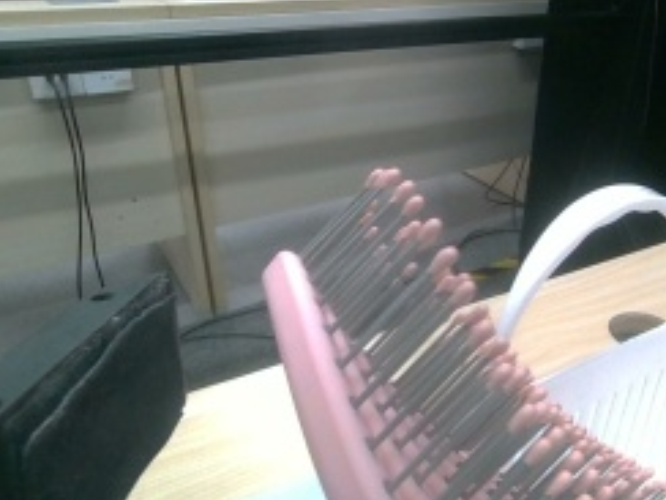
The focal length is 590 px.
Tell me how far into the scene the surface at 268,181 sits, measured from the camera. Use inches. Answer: 57.2 inches
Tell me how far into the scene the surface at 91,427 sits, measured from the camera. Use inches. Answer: 2.9 inches
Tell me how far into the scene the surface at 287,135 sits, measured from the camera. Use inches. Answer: 55.9 inches
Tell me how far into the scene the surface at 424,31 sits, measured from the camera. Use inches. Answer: 40.1 inches
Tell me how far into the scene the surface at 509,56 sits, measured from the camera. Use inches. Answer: 62.5 inches
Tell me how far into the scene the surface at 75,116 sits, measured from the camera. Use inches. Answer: 46.5 inches
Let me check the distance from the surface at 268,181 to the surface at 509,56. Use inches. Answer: 29.4 inches
